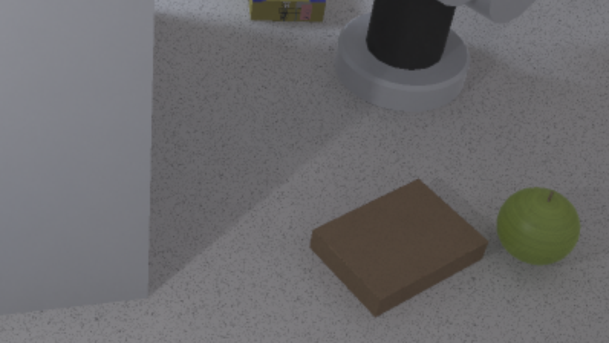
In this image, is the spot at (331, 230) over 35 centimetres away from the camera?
yes
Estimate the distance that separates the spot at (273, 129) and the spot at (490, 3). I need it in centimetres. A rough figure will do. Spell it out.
twenty-four centimetres
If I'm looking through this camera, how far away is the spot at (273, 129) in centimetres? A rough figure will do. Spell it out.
ninety-eight centimetres
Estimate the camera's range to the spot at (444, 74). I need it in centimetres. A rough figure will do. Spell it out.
one hundred one centimetres
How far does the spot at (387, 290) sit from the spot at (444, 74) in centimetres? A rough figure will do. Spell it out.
twenty-nine centimetres
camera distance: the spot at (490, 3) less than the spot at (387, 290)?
no
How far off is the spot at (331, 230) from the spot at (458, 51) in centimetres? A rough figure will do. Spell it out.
twenty-nine centimetres
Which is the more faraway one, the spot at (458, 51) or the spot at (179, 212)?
the spot at (458, 51)
